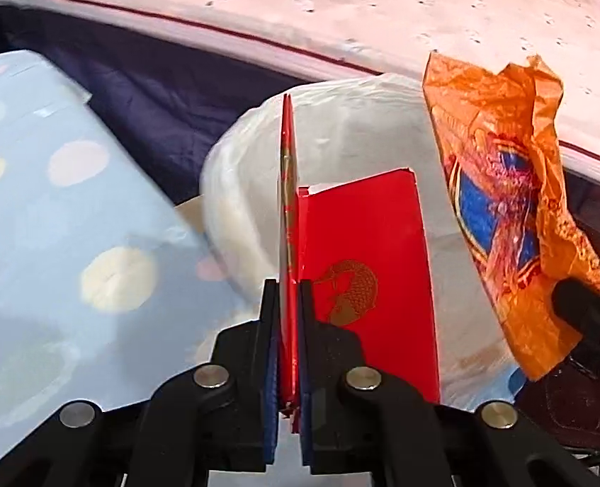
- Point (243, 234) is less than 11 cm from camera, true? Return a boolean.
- False
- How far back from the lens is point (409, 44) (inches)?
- Point (409, 44) sits about 14.2 in away.
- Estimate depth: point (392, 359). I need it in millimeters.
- Around 123 mm.
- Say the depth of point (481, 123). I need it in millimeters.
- 189 mm or so.
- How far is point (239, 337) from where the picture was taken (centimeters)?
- It's roughly 9.5 cm from the lens.
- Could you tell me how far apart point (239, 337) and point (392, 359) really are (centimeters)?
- About 5.1 cm, straight-line.
